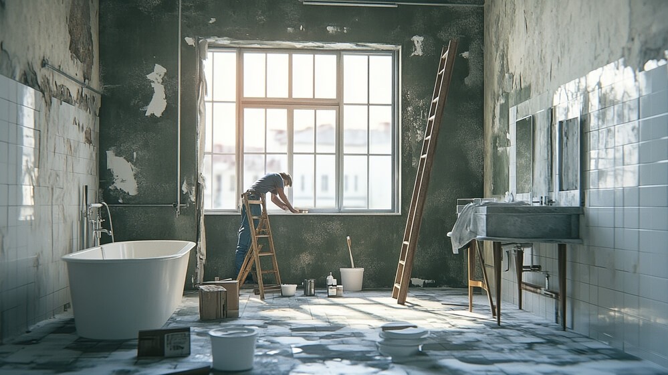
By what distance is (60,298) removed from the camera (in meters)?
5.78

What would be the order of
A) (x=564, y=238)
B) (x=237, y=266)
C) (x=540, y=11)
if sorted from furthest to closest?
1. (x=237, y=266)
2. (x=540, y=11)
3. (x=564, y=238)

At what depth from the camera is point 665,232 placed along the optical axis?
3771mm

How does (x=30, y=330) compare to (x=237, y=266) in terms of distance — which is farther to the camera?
(x=237, y=266)

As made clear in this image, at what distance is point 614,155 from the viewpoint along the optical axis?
436 centimetres

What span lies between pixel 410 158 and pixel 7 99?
176 inches

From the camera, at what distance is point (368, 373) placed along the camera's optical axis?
3633 millimetres

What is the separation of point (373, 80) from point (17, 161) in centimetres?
433

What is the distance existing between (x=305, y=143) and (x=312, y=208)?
0.82m

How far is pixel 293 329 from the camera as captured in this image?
491 centimetres

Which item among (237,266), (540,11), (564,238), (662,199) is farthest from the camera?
(237,266)

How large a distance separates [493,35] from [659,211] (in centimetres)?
390

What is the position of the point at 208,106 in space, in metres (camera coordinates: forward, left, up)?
(7.52, 1.55, 1.01)

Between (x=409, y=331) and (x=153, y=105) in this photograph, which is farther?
(x=153, y=105)

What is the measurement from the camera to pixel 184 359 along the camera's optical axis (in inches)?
156

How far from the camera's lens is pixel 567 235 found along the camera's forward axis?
481cm

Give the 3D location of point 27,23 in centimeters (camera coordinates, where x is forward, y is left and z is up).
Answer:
(511, 259, 138)

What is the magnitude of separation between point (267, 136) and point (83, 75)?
7.28ft

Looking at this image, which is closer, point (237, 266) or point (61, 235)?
point (61, 235)

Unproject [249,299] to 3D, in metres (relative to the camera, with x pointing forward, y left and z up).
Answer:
(6.48, 0.91, -1.20)

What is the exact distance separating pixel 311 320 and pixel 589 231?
240 cm

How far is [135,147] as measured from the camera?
7133mm

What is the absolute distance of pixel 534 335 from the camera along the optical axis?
475 centimetres
